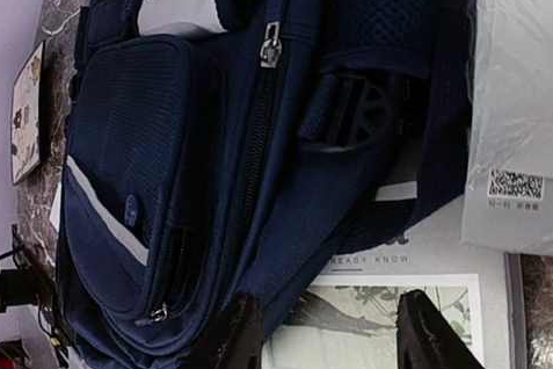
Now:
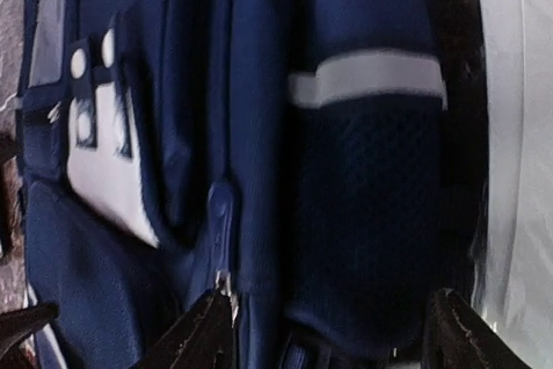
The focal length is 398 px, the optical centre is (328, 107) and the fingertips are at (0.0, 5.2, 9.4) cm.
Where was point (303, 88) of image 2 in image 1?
out of view
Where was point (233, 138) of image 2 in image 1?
out of view
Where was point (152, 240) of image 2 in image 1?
[215, 23]
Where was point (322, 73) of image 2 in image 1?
out of view
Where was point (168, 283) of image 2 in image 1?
[219, 64]
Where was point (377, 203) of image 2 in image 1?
out of view
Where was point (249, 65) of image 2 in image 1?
out of view
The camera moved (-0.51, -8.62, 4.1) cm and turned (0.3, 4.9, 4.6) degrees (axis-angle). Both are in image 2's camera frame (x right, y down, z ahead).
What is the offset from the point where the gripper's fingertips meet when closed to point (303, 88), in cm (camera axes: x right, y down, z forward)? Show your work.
Same point in image 1: out of view, so can't triangulate
Depth by eye ≈ 11.7 cm
Right of the camera = (x − centre x) × depth ÷ focal length = (303 − 328) × 11.7 ÷ 398 = -0.7 cm
Down from the camera = (y − centre y) × depth ÷ focal length = (88 − 107) × 11.7 ÷ 398 = -0.6 cm
From the fingertips = (right, down, depth) − fingertips = (-0.7, -0.6, 11.7) − (0.0, 5.2, 9.4) = (-0.7, -5.8, 2.3) cm
If I closed now, would that point be between the fingertips? no
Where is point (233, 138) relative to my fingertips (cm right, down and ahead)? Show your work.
Same point in image 1: out of view, so can't triangulate
Depth by eye ≈ 12.1 cm
Right of the camera = (x − centre x) × depth ÷ focal length = (233 − 328) × 12.1 ÷ 398 = -2.9 cm
Down from the camera = (y − centre y) × depth ÷ focal length = (138 − 107) × 12.1 ÷ 398 = 0.9 cm
From the fingertips = (right, down, depth) − fingertips = (-2.9, 0.9, 12.1) − (0.0, 5.2, 9.4) = (-2.9, -4.3, 2.7) cm
If I closed now, would that point be between the fingertips? no
